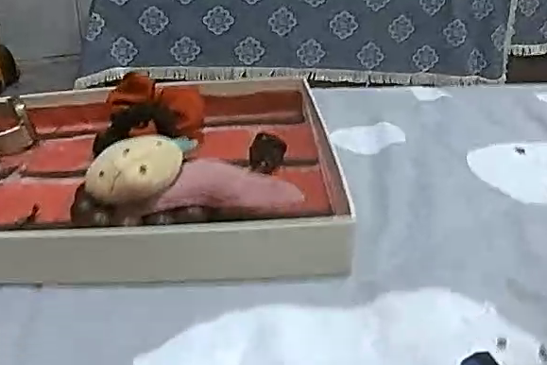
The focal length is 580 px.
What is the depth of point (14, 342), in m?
0.27
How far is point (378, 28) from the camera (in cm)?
161.0
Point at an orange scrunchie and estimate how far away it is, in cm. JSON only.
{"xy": [138, 88], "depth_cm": 45.5}
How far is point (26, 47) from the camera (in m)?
3.59
